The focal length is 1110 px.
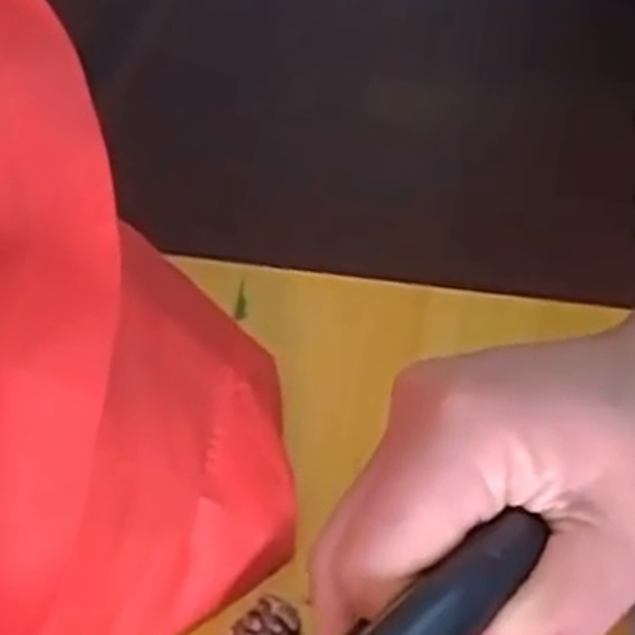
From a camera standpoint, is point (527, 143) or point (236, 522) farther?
point (527, 143)

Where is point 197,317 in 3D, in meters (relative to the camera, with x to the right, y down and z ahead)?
(-0.044, 0.000, 0.418)

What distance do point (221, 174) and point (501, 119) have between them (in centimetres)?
24.0

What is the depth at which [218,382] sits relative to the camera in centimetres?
40.5

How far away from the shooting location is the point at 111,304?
328 millimetres

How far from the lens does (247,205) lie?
0.931 meters

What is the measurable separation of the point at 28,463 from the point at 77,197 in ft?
0.318

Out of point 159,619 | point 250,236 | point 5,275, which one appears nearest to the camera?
point 5,275

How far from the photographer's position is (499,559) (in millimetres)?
221

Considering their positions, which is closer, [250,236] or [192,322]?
[192,322]

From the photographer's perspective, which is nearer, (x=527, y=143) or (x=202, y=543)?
(x=202, y=543)

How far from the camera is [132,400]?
1.241ft

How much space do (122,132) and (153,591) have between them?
557 millimetres

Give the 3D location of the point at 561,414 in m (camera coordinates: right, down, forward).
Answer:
(0.050, 0.020, 0.228)

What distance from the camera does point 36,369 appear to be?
311 millimetres

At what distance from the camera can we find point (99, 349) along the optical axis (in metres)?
0.316

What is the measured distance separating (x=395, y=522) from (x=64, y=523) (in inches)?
4.65

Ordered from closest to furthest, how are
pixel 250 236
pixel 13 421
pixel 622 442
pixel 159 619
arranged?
pixel 622 442
pixel 13 421
pixel 159 619
pixel 250 236

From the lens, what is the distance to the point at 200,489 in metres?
0.389

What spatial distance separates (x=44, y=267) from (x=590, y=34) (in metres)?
0.438

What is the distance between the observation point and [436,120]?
0.798 metres

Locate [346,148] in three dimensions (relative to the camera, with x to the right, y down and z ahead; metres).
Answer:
(0.023, -0.131, 0.854)

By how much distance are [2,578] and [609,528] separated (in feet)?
0.509
